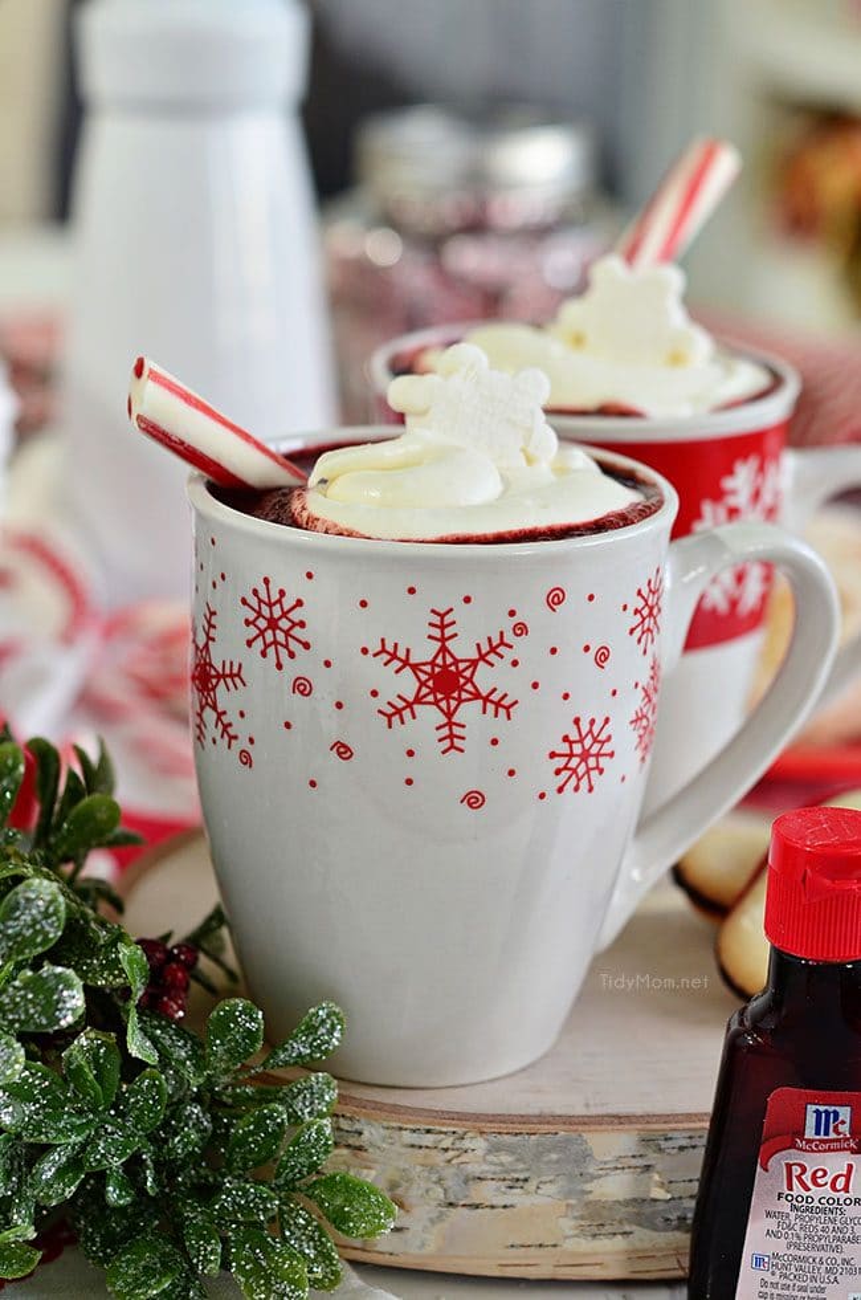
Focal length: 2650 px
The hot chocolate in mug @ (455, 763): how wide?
~126 mm
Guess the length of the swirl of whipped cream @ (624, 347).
~76 mm
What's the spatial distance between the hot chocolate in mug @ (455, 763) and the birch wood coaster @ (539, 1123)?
~73 mm
